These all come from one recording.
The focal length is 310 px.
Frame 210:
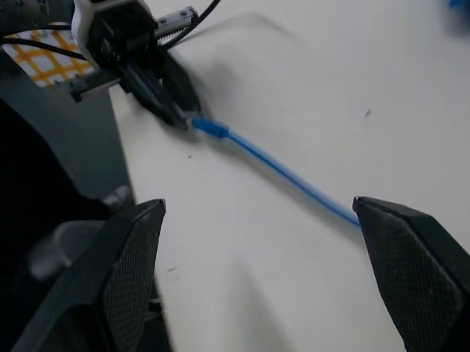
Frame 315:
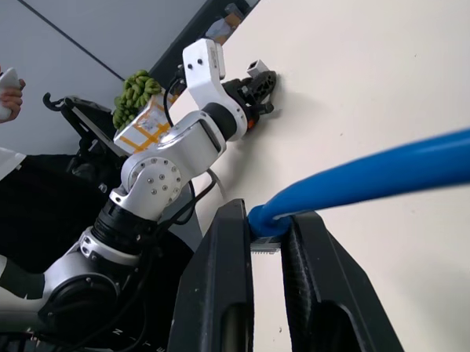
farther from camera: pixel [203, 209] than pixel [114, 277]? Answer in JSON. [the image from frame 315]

{"result": true}

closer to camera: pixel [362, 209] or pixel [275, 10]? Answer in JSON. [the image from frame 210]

{"result": "pixel [362, 209]"}

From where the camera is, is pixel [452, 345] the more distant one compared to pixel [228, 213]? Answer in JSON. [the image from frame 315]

{"result": true}

